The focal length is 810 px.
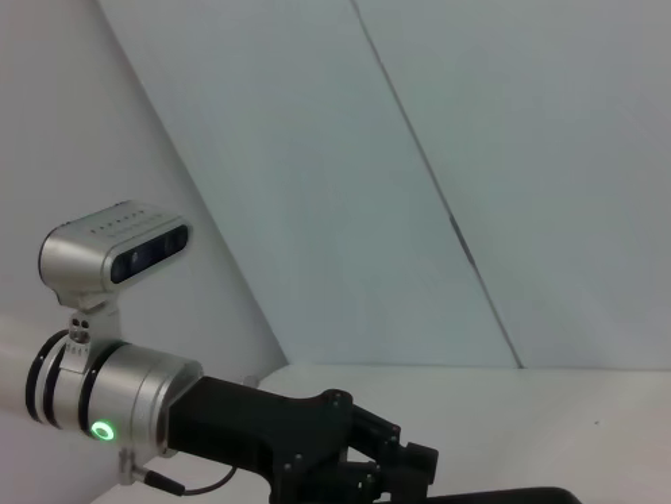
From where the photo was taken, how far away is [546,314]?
723 millimetres

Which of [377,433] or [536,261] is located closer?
[377,433]

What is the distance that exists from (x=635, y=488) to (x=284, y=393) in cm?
51.0

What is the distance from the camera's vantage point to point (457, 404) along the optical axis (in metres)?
0.781

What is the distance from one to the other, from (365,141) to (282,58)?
0.393 feet

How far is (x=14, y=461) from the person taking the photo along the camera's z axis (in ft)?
3.082

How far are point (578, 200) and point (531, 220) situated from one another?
0.173 feet

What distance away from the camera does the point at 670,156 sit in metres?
0.567

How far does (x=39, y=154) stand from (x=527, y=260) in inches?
23.14

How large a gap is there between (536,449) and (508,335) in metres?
0.144

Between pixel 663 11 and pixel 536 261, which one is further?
pixel 536 261

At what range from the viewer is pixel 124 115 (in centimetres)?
102.2

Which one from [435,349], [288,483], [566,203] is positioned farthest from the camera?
[435,349]

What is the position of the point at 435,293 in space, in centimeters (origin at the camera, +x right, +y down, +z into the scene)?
(9.9, 4.2, 80.7)

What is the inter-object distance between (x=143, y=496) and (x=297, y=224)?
0.335 m

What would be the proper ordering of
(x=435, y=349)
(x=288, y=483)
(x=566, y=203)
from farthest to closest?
(x=435, y=349), (x=566, y=203), (x=288, y=483)

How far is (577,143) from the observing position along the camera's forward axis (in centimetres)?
61.2

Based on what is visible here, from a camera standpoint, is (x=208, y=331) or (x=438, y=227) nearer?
(x=438, y=227)

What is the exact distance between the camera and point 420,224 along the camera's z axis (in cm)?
77.5

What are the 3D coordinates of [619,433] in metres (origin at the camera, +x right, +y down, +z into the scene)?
(0.217, 0.138, 0.624)

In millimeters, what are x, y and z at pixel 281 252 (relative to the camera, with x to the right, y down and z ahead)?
(-64, 0, 972)

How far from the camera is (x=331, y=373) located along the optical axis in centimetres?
98.6

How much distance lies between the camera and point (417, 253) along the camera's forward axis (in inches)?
31.40
